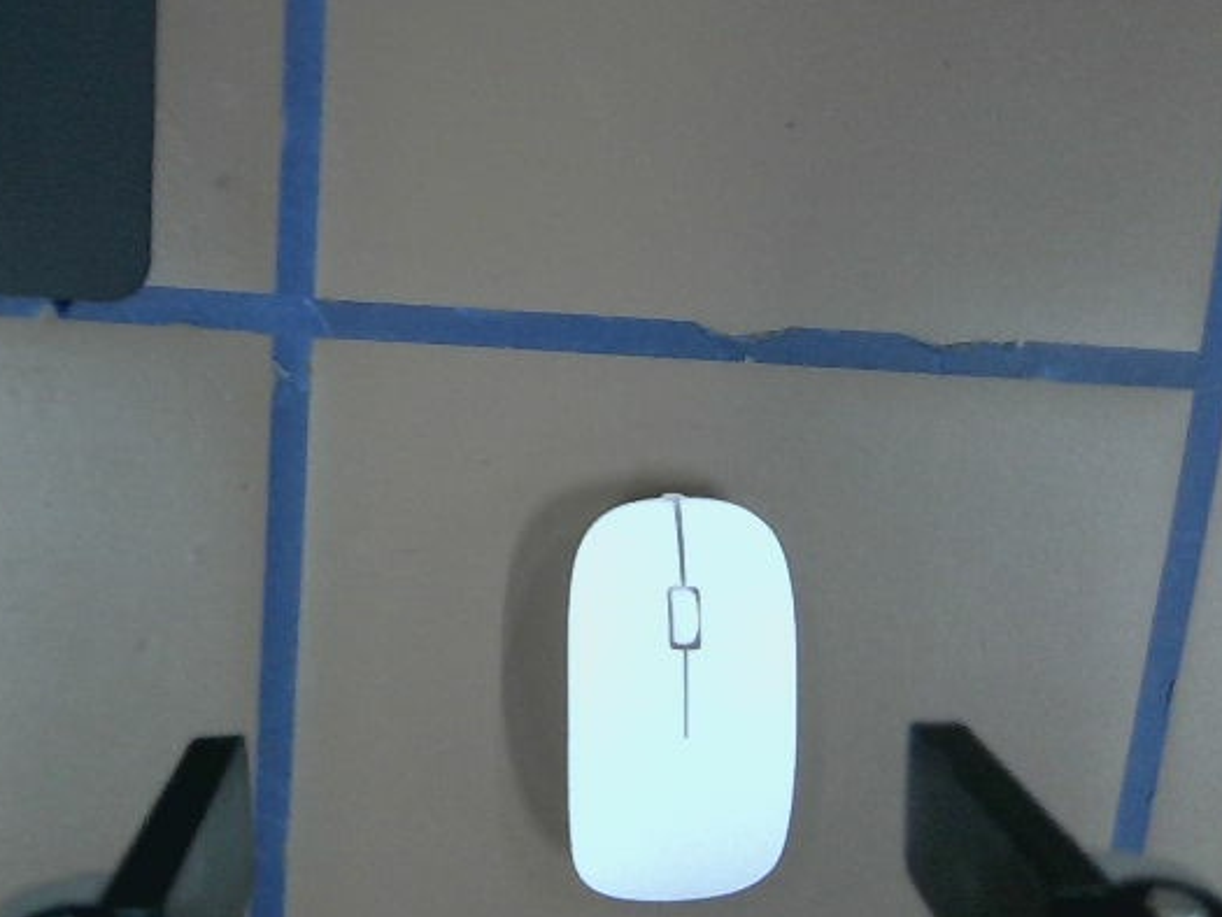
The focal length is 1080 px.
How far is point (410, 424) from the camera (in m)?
0.280
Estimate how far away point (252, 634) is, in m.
0.289
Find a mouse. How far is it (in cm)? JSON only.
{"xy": [680, 655], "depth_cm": 26.6}
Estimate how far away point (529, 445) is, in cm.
28.1
